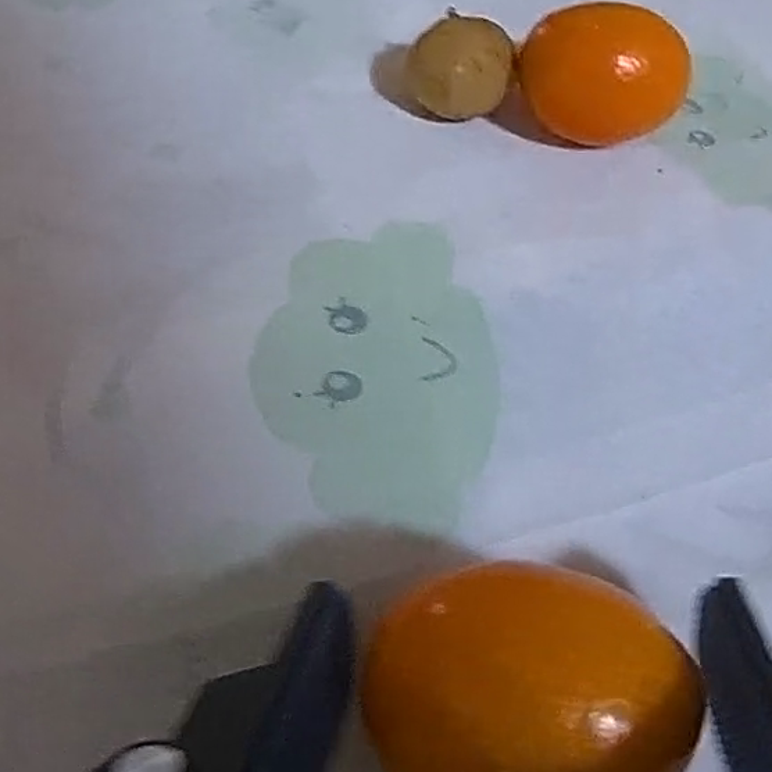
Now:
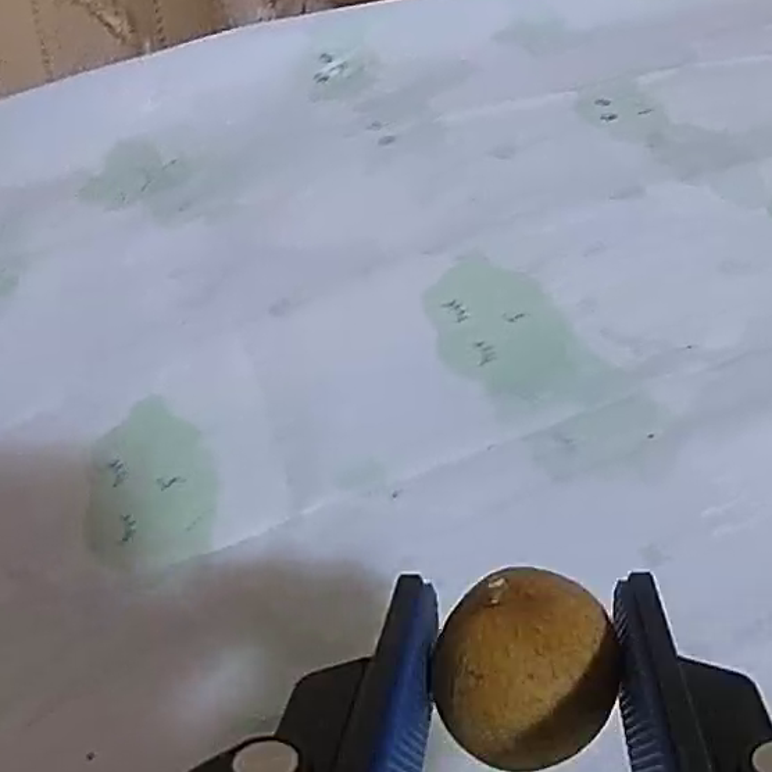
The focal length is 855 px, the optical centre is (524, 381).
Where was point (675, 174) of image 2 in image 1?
out of view
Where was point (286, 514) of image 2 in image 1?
out of view
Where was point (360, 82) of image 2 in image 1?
out of view
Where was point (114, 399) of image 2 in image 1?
out of view
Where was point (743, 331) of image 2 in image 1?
out of view
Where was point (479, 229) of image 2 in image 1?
out of view
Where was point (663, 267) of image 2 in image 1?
out of view
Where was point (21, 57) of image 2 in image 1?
out of view
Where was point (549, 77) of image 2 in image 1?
out of view
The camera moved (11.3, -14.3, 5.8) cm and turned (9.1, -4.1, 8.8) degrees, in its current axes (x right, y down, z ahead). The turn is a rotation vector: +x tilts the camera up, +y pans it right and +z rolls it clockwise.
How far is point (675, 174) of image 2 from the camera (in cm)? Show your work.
In image 1: out of view, so can't triangulate
Depth by eye ≈ 35.2 cm
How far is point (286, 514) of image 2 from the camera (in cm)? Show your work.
In image 1: out of view, so can't triangulate
Depth by eye ≈ 23.0 cm
